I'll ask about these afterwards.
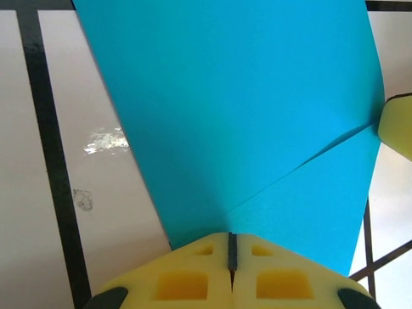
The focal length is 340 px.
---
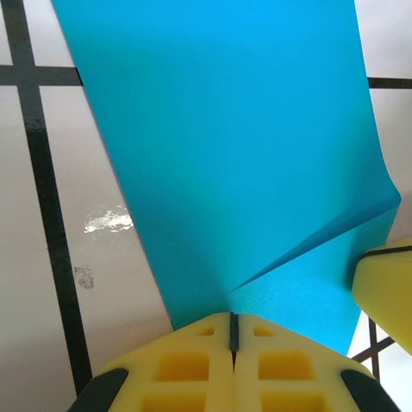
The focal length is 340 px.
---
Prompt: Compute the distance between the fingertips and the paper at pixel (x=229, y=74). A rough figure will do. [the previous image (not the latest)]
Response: about 5 centimetres

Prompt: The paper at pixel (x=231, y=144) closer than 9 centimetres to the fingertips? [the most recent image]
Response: yes

